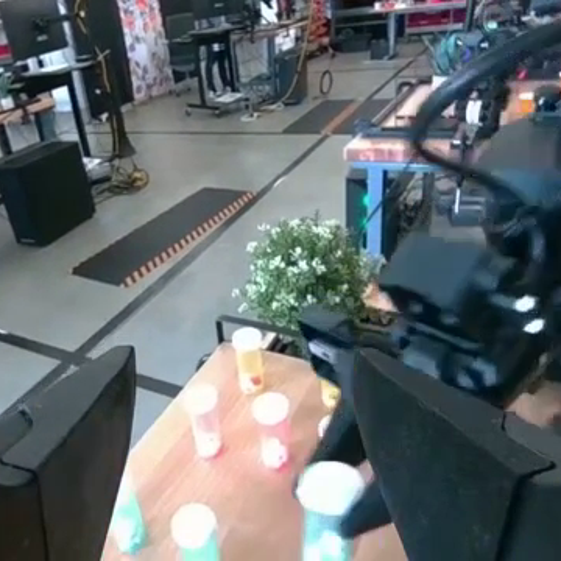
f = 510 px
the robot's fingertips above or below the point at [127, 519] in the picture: above
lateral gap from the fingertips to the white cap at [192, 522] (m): 0.02 to the left
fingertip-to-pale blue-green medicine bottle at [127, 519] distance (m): 0.29
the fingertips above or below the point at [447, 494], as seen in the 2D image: above
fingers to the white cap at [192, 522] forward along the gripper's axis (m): 0.15
